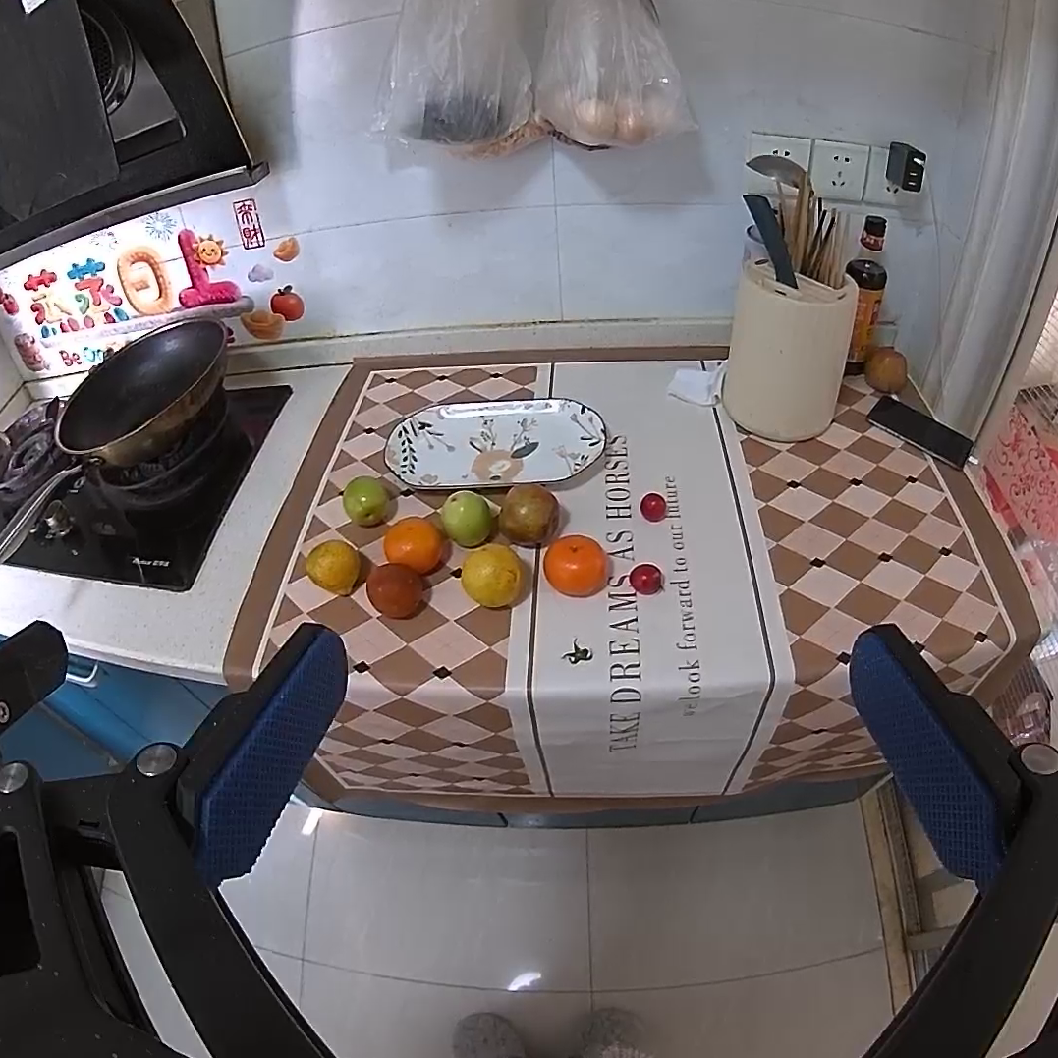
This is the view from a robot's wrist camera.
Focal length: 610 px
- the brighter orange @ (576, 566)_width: 6.8 cm.
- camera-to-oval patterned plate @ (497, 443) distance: 77.3 cm.
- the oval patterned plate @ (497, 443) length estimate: 28.7 cm.
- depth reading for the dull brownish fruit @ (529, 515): 62.7 cm.
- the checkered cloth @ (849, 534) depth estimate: 65.1 cm.
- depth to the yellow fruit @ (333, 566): 58.1 cm.
